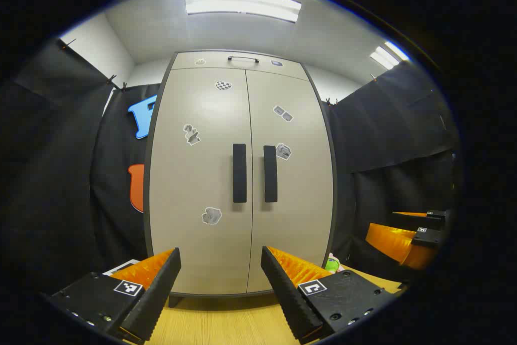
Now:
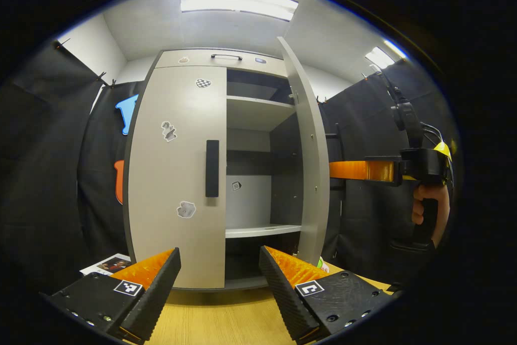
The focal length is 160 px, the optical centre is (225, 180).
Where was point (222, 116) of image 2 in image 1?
[245, 119]
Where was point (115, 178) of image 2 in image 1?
[129, 182]
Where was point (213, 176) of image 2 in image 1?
[240, 181]
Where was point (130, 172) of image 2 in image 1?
[151, 176]
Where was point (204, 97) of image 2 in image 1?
[226, 100]
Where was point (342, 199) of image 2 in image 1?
[355, 201]
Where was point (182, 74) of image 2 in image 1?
[200, 76]
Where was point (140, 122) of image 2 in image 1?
[160, 125]
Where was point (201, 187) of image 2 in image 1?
[228, 192]
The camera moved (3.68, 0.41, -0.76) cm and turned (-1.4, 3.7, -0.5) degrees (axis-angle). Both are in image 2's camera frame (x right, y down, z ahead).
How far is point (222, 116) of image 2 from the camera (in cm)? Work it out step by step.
Same point in image 1: (245, 119)
Lens distortion: too large to triangulate
Estimated depth ~ 38.2 cm
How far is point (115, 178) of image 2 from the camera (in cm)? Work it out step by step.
Same point in image 1: (129, 182)
Lens distortion: too large to triangulate
Estimated depth ~ 72.5 cm
